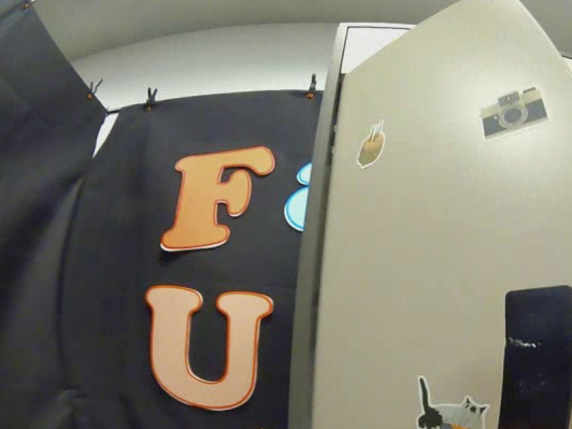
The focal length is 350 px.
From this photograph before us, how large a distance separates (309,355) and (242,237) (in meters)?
0.57

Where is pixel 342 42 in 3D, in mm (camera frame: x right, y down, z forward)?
(70, -312, 477)

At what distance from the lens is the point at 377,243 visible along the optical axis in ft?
0.89

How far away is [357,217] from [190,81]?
4.113ft

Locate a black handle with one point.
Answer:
(538, 373)

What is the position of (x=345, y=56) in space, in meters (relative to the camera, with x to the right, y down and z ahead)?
(0.073, -0.269, 0.457)

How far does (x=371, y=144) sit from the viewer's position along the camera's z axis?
322 millimetres

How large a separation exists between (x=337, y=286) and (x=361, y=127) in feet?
0.62

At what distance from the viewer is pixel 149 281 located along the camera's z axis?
81.8 cm

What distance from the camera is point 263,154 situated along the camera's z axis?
0.94 meters

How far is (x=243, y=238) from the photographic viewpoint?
0.83 m

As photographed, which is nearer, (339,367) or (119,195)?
(339,367)

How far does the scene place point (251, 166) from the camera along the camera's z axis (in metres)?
0.93

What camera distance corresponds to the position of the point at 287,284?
0.76 metres

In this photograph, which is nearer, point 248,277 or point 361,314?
point 361,314

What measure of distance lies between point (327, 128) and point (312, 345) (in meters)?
0.26

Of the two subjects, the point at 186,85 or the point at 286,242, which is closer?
the point at 286,242

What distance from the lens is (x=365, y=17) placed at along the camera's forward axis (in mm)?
1828
